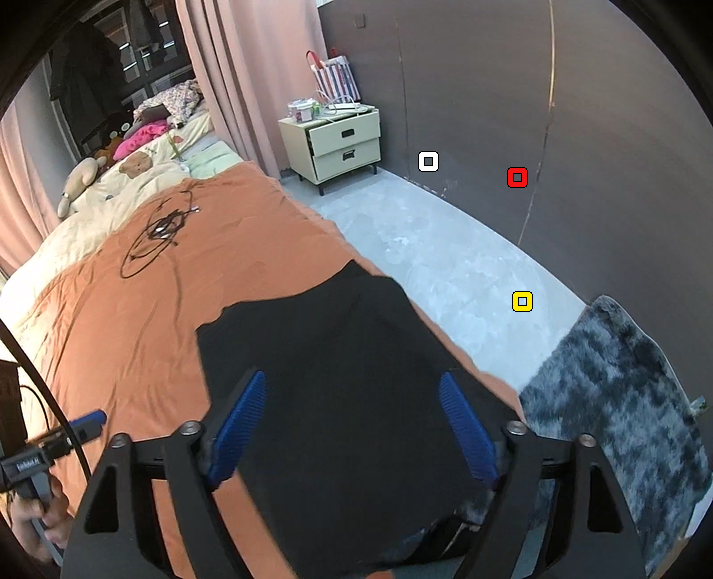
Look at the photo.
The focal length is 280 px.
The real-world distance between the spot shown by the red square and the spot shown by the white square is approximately 540 millimetres.
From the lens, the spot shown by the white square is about 1339 millimetres away.
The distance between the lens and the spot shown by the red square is 944 millimetres.
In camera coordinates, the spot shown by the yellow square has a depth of 1010 millimetres.
